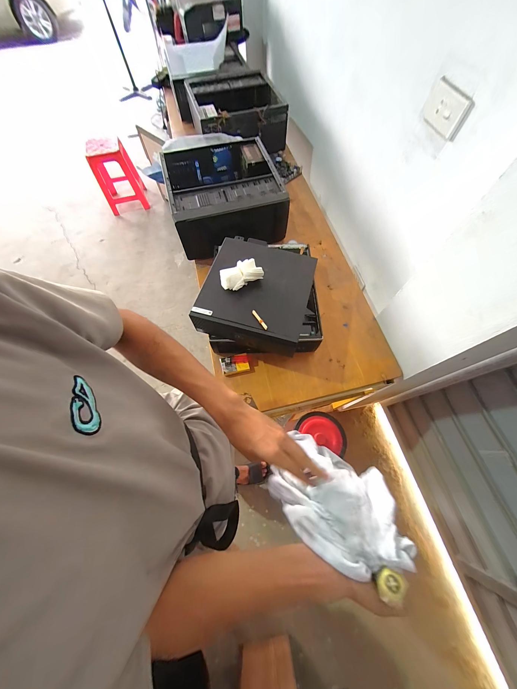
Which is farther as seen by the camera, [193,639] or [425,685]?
[425,685]

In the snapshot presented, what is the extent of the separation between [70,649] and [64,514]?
0.09m

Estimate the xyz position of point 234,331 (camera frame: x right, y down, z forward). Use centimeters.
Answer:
(-6.1, -3.4, 61.0)

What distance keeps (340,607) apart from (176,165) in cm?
217.5

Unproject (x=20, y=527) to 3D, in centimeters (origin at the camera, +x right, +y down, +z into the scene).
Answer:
(-15.3, 11.7, 14.8)

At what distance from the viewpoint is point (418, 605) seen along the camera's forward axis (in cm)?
112.9

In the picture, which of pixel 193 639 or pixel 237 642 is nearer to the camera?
pixel 193 639

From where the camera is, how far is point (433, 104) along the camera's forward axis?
601 mm

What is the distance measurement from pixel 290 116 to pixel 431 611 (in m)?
2.57

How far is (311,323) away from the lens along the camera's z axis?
2.344ft

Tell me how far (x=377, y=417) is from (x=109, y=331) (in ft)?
4.94

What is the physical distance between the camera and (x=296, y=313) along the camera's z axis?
0.62 m

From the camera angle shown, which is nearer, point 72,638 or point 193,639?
point 72,638

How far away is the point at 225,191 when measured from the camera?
34.05 inches

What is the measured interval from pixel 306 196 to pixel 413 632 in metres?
2.15

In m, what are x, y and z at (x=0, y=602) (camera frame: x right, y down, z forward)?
(-0.150, 0.150, 0.134)

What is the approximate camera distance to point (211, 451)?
0.45m

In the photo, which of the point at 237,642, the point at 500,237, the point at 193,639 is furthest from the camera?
the point at 237,642

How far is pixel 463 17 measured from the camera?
0.89m

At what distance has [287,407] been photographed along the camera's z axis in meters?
0.71

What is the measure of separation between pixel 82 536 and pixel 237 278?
538mm

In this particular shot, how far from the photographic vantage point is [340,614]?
1.08 m

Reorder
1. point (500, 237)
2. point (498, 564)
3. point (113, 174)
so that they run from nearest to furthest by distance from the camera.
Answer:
1. point (500, 237)
2. point (498, 564)
3. point (113, 174)
